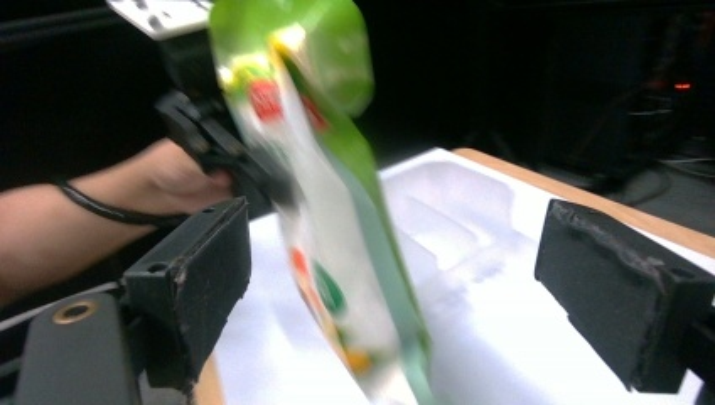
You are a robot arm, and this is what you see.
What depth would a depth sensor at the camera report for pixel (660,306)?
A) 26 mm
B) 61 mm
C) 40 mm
B) 61 mm

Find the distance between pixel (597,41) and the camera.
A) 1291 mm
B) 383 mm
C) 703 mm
A) 1291 mm

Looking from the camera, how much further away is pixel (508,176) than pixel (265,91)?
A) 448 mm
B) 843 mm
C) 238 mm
A) 448 mm

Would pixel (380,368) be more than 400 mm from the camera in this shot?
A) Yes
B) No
B) No

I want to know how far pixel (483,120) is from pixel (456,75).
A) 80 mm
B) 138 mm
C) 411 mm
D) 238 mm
D) 238 mm

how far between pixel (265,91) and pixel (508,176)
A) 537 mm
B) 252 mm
A) 537 mm

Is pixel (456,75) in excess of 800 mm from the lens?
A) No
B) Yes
B) Yes

